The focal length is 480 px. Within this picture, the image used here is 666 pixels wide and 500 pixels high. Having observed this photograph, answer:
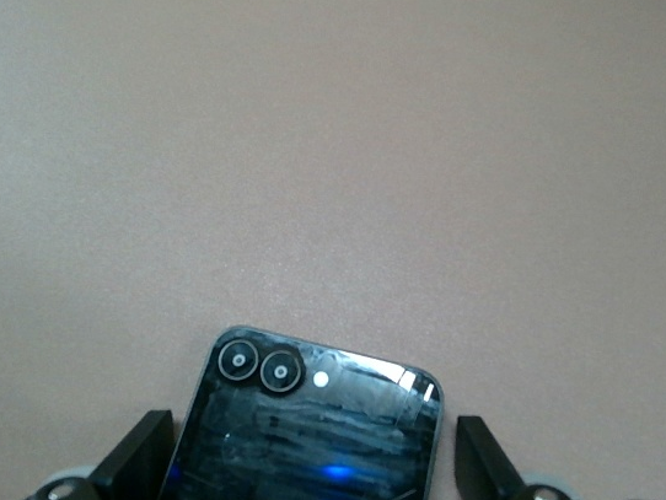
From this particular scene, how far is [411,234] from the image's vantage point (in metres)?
0.17

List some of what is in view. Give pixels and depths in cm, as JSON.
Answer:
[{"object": "small black phone", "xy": [305, 445], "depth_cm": 13.6}]

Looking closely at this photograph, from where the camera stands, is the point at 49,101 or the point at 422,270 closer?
the point at 422,270

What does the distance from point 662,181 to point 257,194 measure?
15.7 cm

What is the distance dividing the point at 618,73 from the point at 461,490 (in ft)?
0.59

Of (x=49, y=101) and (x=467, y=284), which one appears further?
(x=49, y=101)

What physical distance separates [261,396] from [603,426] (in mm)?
109

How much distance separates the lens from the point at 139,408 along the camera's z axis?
157mm

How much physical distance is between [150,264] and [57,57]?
0.12 m

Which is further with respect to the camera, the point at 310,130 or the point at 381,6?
the point at 381,6

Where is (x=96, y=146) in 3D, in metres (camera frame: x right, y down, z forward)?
(-0.096, -0.042, 0.196)

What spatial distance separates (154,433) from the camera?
13.7cm

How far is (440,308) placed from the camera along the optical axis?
0.538 feet

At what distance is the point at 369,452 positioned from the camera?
13.5 cm

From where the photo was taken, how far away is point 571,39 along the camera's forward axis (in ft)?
0.68

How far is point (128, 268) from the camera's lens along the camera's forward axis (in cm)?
17.5

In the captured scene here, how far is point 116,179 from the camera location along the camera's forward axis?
0.19 m

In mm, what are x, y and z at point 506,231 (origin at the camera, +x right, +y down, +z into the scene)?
(64, -7, 174)
